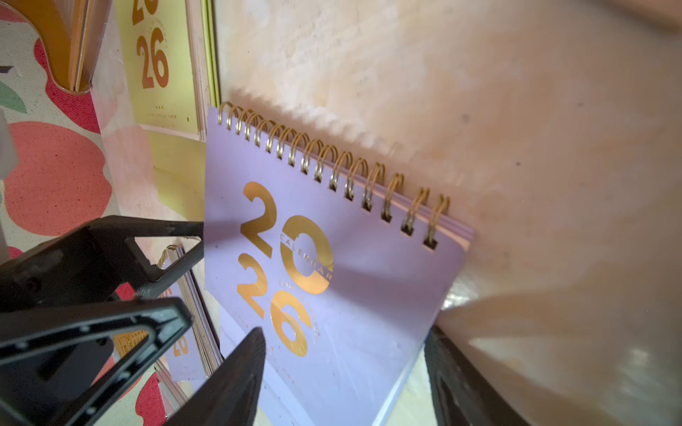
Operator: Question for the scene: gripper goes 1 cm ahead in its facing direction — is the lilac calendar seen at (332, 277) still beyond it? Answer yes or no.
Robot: Yes.
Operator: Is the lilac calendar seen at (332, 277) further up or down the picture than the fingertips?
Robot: Up.
